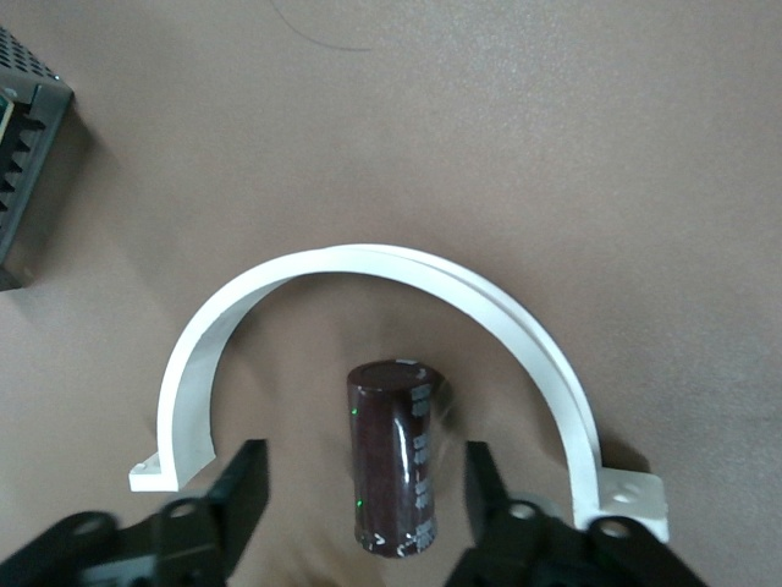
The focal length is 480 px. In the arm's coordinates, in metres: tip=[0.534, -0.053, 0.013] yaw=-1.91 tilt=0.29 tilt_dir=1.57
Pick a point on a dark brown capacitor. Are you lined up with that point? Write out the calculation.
Dark brown capacitor: pixel (395, 454)
Spot straight below the gripper: (365, 477)
Gap right in the image ~ 0.015 m
Gap up in the image ~ 0.018 m
Image right, in the arm's axes = (cos(yaw), sin(yaw)) = (cos(-1.91), sin(-1.91)) = (-0.333, -0.943)
Image up, in the arm's axes = (-sin(yaw), cos(yaw)) = (0.943, -0.333)
Move = gap right * image right + gap up * image up = 0.015 * (-0.333, -0.943) + 0.018 * (0.943, -0.333) = (0.012, -0.020) m
Goal = tip + move = (0.534, -0.053) + (0.012, -0.020) = (0.546, -0.073) m
Distance to move = sqrt(0.012**2 + (-0.020)**2) = 0.023 m
Lined up (within 0.02 m)? 0.023 >= 0.02, so no
